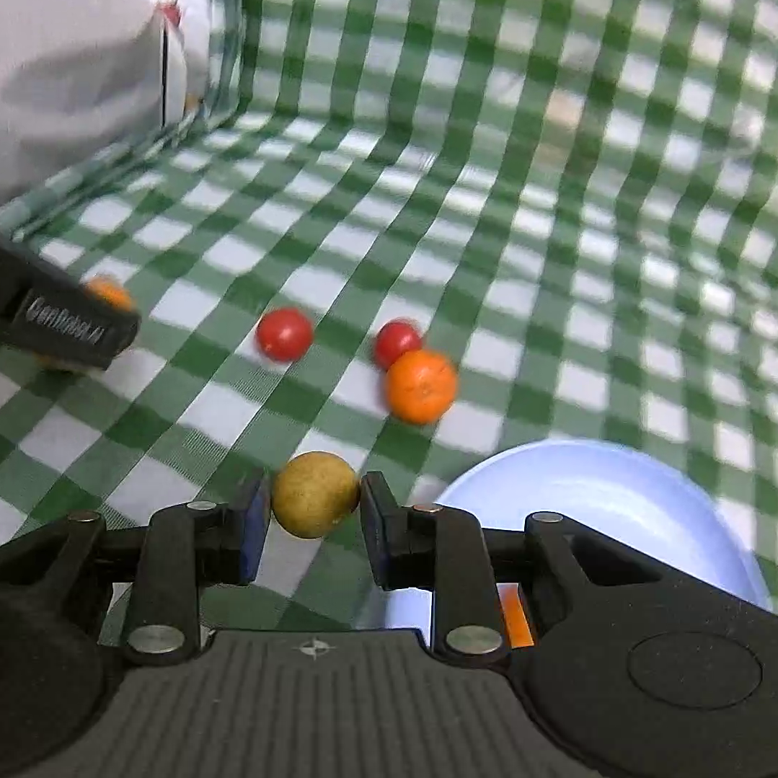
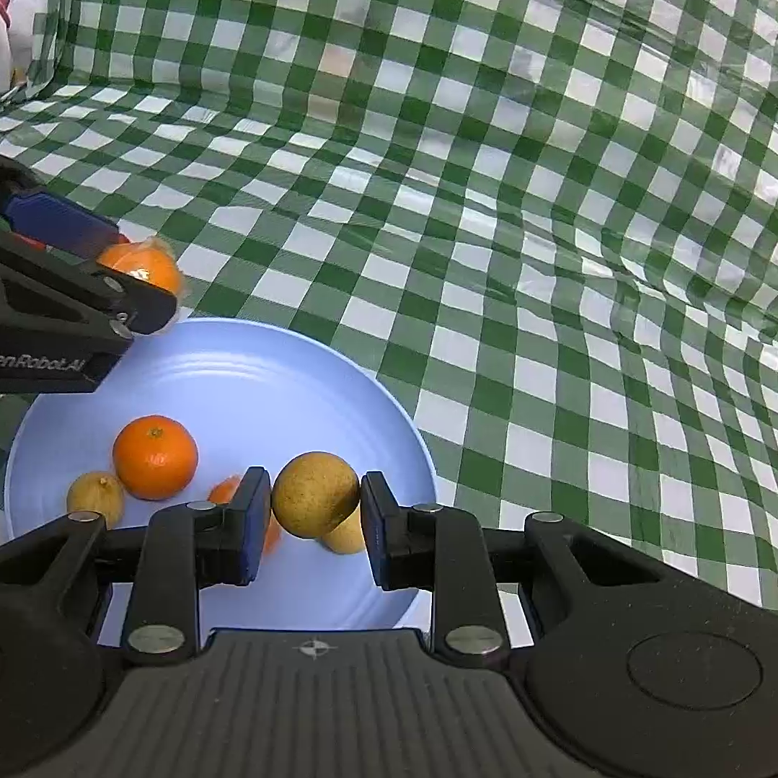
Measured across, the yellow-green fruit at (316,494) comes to 2.5 cm.
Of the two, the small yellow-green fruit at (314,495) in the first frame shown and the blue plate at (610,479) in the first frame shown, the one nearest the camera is the small yellow-green fruit.
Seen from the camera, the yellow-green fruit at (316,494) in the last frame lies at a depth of 13.6 cm.
